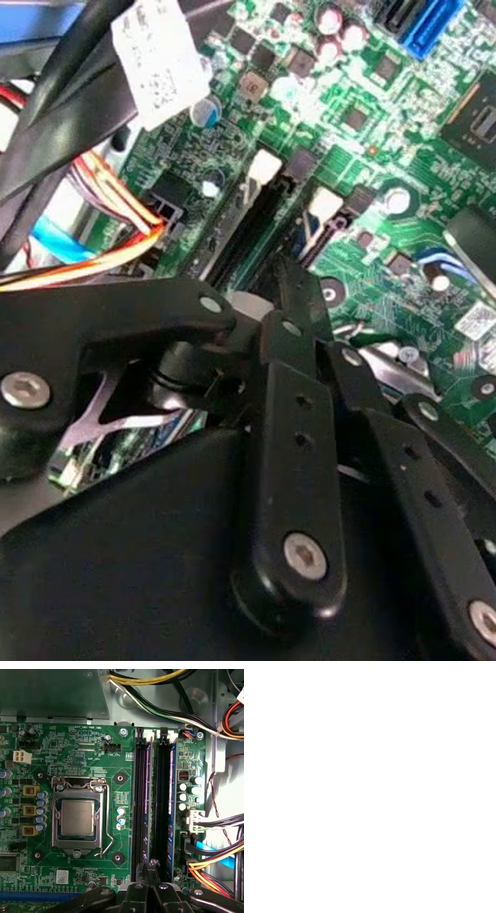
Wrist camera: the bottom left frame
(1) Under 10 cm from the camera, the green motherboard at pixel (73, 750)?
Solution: no
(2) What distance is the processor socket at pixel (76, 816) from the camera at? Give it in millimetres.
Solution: 186 mm
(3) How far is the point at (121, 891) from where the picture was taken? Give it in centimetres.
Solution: 10.3 cm
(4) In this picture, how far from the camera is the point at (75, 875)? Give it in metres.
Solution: 0.190 m
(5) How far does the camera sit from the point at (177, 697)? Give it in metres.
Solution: 0.200 m
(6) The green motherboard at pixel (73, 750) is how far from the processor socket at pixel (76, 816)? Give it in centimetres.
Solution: 6.2 cm
